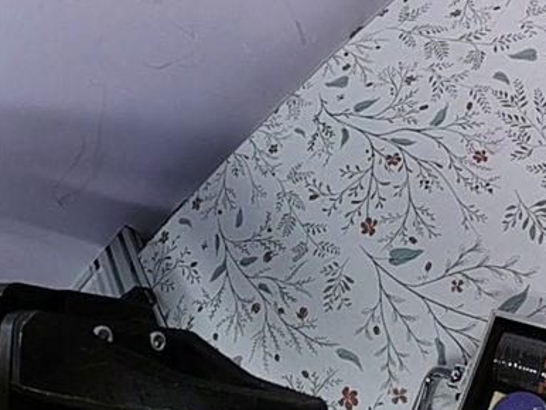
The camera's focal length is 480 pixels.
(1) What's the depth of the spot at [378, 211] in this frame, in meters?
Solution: 0.458 m
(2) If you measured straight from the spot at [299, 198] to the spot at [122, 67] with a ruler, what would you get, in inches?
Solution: 10.7 in
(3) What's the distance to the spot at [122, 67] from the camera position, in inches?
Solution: 22.1 in
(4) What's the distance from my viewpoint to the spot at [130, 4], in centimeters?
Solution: 52.0 cm
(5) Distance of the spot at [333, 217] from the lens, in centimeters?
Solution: 48.5 cm
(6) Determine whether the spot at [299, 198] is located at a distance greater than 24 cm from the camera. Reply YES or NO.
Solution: YES
